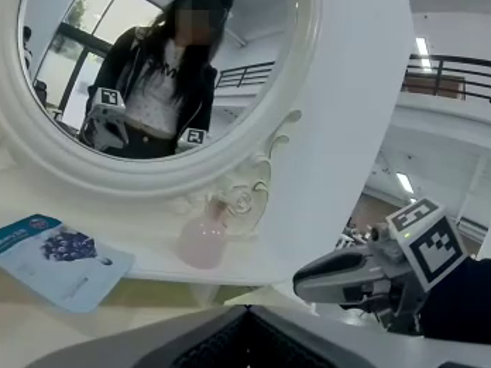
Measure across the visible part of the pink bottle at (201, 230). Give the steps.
True span: about 6.9 cm
Edges: (187, 223), (226, 243)
Span in pixels = sqrt((226 - 187)^2 + (243 - 223)^2) = 44 px
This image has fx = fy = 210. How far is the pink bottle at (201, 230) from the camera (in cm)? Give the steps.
Distance = focal length * true span / span in pixels = 210 * 6.9 / 44 = 32.9 cm
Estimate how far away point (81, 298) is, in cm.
14.7
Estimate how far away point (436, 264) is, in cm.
16.8
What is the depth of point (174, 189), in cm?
33.0
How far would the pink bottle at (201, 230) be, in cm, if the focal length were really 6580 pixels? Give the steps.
Distance = focal length * true span / span in pixels = 6580 * 6.9 / 44 = 1031.9 cm
